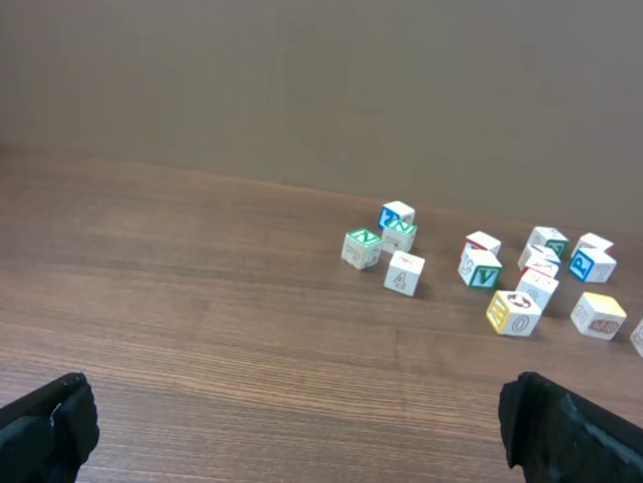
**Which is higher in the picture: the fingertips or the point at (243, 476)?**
The fingertips

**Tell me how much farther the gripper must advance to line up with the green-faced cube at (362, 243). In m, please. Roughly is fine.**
~0.33 m

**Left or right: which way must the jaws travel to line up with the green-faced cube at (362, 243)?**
Right

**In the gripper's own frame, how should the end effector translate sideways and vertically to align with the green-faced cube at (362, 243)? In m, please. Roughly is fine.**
0.06 m to the right, 0.12 m down

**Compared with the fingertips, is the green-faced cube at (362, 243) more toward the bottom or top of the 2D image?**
Top

